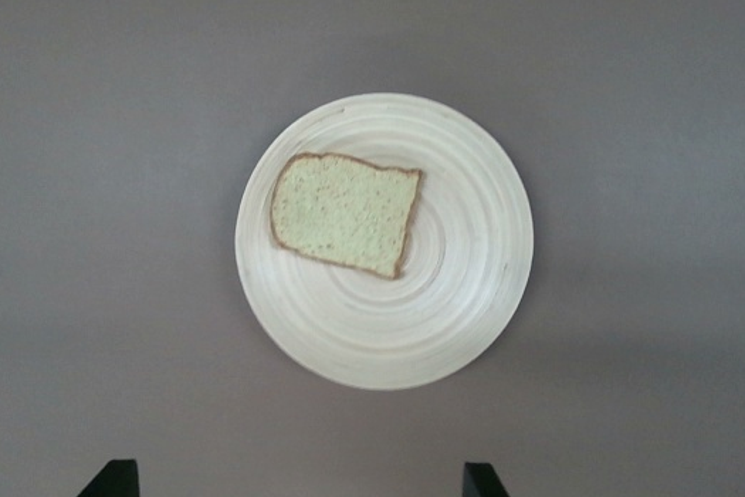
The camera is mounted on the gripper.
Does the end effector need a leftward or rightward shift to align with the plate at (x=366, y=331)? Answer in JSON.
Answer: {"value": "right"}
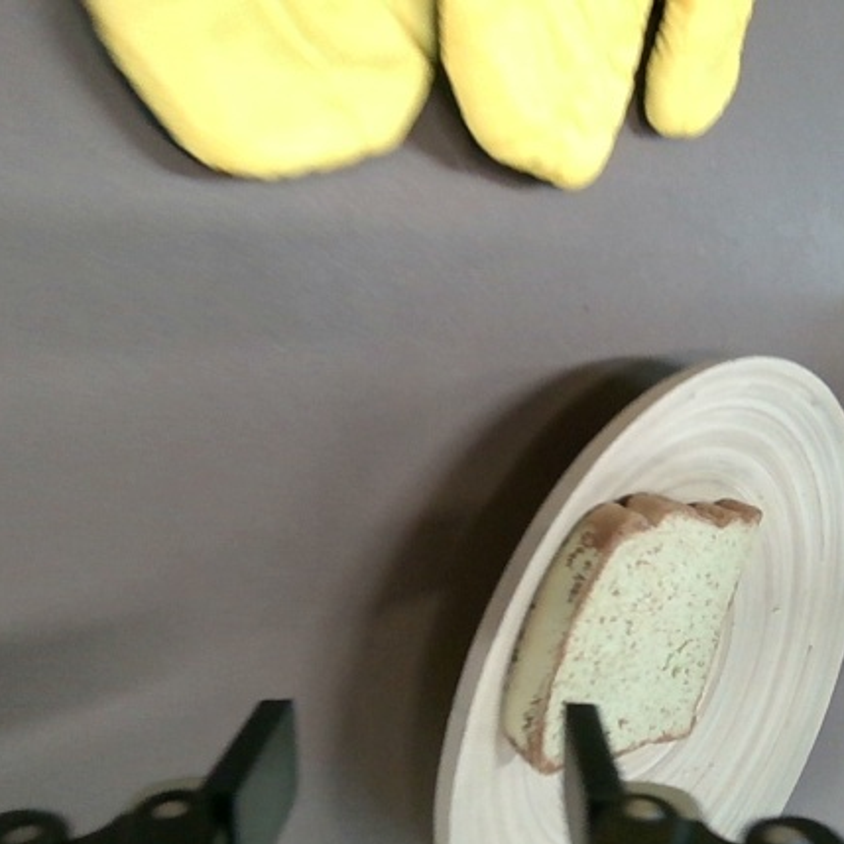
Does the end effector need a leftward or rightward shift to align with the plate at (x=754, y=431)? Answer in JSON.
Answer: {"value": "right"}
